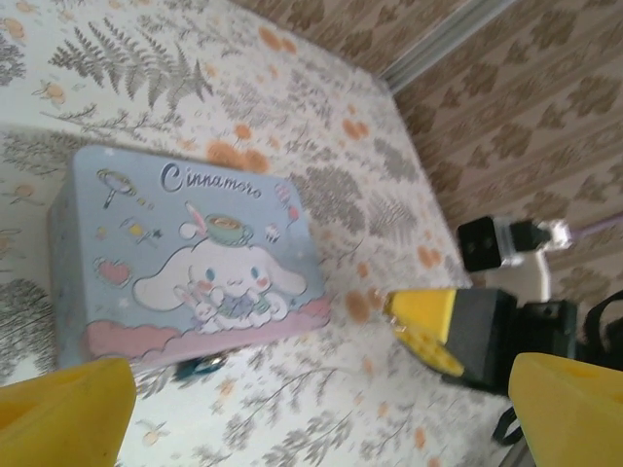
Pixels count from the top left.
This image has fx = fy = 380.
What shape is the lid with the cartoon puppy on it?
It is a rectangle with rounded corners.
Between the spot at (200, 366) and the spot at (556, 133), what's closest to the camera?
The spot at (200, 366)
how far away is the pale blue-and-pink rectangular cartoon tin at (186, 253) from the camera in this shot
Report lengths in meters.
0.23 m
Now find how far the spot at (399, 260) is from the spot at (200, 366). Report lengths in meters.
0.37 m
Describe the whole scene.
A pastel box with a cartoon character sits on a white surface printed with grey plants and orange flowers, with a small dark shiny object beside it. To the right is a black and yellow mechanical device with cables, in front of a brown patterned background. Yellow gripper fingers show at the bottom corners.
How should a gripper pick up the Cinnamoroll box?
Grip it gently across two opposite sides and keep it level, in case the lid is loose or there is something inside.
